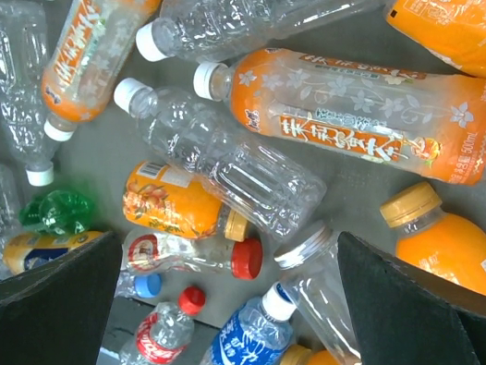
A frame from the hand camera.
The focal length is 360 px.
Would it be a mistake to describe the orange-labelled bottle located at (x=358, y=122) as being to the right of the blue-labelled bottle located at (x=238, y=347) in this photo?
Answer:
No
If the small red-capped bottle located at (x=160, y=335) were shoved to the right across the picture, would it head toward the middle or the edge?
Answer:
The middle
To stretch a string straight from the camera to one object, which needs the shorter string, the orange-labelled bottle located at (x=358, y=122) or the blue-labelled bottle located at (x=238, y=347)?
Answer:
The orange-labelled bottle
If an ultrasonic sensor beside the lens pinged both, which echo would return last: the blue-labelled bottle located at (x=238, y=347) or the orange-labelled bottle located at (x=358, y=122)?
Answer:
The blue-labelled bottle
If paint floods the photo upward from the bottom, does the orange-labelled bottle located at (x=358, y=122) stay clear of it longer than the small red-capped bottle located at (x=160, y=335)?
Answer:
Yes
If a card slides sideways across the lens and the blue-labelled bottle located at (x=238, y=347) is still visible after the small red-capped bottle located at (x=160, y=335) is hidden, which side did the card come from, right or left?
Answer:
Left
